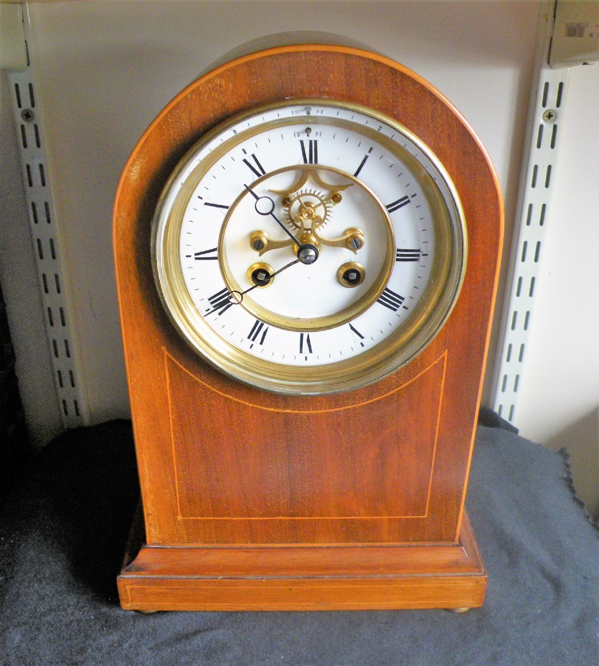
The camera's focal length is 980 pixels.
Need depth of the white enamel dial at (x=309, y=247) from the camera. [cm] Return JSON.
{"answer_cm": 54.2}
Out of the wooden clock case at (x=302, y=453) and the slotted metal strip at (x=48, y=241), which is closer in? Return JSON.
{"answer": "wooden clock case"}
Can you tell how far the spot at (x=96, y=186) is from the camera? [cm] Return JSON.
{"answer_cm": 69.9}
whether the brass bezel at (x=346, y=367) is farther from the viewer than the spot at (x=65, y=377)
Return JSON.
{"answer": false}
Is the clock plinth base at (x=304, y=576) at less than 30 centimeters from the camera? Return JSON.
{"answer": false}
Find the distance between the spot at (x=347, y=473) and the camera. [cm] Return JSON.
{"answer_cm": 59.7}
